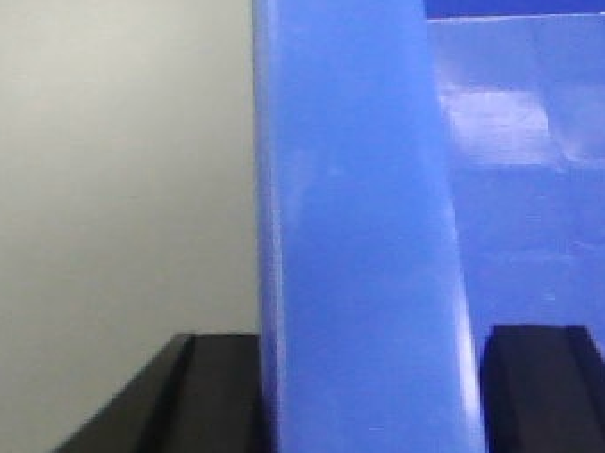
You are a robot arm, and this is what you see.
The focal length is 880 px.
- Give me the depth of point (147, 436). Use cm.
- The camera is 9.0 centimeters from point (147, 436).
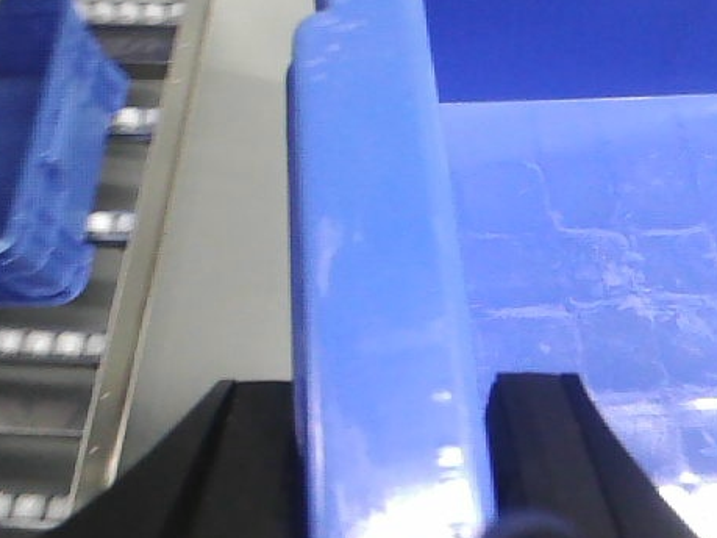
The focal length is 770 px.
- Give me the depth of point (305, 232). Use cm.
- The camera is 9.6 centimeters from point (305, 232).
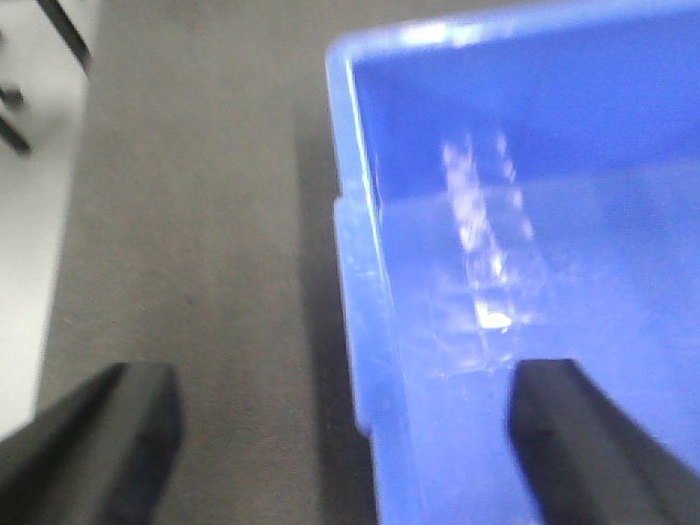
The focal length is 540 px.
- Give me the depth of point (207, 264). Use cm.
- The camera is 44.4 centimeters from point (207, 264).
